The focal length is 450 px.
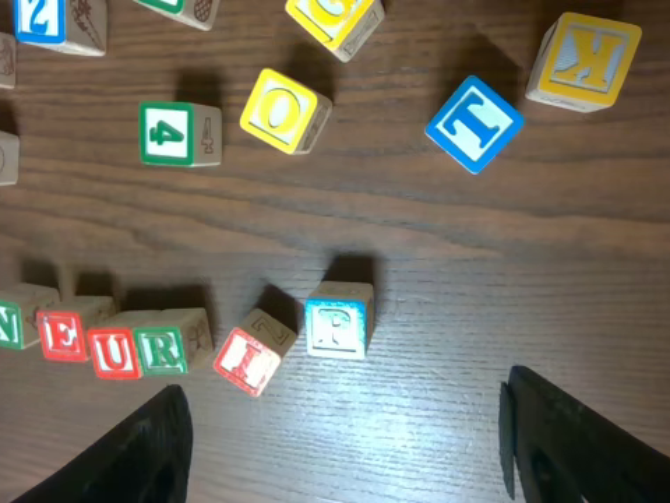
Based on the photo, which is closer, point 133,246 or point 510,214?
point 510,214

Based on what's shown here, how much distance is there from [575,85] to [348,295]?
0.436 feet

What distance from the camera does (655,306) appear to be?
21.6 centimetres

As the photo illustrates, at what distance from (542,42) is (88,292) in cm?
28.9

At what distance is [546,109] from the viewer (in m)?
0.208

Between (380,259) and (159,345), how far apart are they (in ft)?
0.424

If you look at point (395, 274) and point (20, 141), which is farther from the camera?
point (20, 141)

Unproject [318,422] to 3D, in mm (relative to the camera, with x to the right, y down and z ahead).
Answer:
(-10, 102, 270)

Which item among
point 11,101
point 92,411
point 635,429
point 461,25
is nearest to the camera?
point 461,25

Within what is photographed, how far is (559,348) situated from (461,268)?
6.4 cm

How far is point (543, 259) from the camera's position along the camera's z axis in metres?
0.223

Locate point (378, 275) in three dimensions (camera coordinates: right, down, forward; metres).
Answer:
(0.024, 0.013, 0.243)

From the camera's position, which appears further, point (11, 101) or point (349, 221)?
point (11, 101)

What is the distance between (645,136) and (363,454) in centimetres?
22.2

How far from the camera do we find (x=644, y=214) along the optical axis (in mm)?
209

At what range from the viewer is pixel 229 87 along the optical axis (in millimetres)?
239

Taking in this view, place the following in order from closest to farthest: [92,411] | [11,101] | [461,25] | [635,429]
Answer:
[461,25] < [635,429] < [11,101] < [92,411]

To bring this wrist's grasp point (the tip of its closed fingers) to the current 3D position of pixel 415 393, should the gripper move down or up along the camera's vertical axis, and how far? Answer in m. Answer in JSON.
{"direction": "down", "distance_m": 0.045}

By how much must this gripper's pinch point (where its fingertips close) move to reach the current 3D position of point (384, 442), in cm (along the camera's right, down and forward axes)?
(2.9, 7.7, 16.9)

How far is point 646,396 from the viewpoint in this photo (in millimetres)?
225

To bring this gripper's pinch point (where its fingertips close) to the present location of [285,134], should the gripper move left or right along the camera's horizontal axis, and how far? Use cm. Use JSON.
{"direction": "left", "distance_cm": 2.2}

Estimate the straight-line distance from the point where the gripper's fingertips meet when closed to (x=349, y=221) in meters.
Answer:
0.154

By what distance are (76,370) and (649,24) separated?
375 mm

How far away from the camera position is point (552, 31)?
0.181 m

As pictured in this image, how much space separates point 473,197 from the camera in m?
0.224

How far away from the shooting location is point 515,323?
0.762ft

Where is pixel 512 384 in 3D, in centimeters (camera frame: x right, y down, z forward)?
(3.6, 2.7, 9.0)
